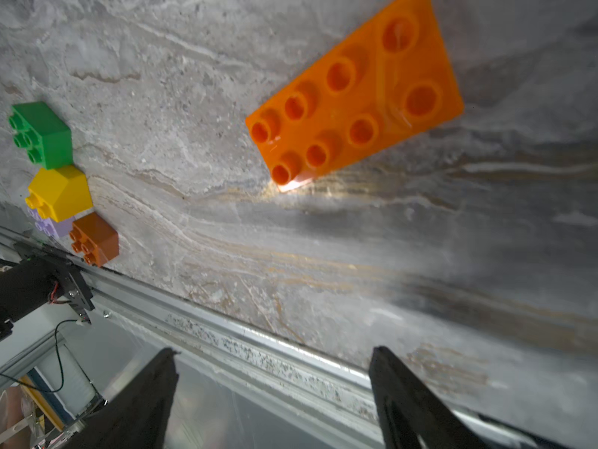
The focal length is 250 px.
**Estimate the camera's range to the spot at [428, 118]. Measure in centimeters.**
7.1 centimeters

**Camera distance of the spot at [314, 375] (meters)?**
0.169 meters

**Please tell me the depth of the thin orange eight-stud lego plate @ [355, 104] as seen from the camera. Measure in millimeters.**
77 millimeters

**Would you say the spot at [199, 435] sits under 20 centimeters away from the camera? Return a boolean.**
false

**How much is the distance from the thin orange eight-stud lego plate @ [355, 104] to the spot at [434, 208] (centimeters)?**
4.4 centimeters

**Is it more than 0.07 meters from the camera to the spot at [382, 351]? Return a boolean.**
true

